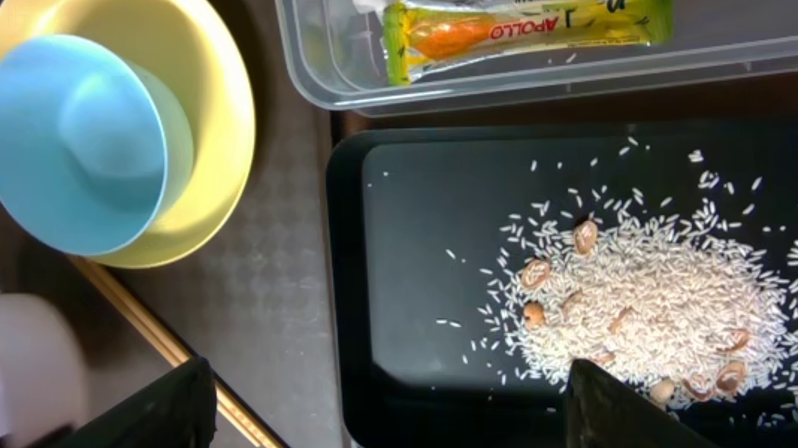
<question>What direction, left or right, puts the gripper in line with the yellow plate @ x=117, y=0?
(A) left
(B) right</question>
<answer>(A) left</answer>
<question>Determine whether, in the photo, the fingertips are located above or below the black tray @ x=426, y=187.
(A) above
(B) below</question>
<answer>(B) below</answer>
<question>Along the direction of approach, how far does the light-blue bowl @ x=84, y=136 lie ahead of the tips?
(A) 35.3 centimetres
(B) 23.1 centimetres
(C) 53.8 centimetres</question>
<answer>(B) 23.1 centimetres</answer>
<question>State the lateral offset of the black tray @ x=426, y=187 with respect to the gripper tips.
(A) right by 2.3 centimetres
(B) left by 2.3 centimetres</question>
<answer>(A) right by 2.3 centimetres</answer>
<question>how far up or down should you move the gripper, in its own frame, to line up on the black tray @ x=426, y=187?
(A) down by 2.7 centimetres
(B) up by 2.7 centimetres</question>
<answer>(A) down by 2.7 centimetres</answer>
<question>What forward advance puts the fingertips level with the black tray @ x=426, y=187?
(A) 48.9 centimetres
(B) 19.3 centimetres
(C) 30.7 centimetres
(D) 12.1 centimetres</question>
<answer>(B) 19.3 centimetres</answer>
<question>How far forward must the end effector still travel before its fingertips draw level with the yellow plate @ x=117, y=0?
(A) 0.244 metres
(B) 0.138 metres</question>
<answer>(A) 0.244 metres</answer>
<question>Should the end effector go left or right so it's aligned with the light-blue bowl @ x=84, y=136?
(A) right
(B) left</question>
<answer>(B) left</answer>
